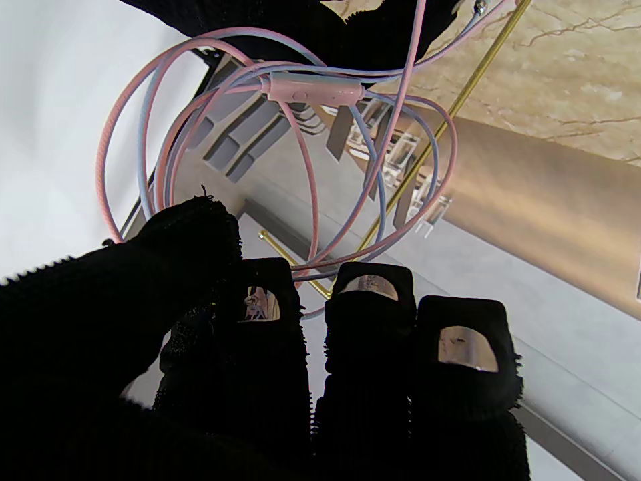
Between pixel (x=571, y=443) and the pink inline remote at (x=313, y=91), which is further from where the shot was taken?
Pixel (x=571, y=443).
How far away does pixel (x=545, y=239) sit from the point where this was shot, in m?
0.48m.
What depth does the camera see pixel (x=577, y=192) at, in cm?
47cm.
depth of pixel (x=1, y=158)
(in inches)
49in.
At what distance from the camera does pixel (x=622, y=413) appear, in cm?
41cm.
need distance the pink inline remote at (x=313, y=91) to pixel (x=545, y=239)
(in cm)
44cm.
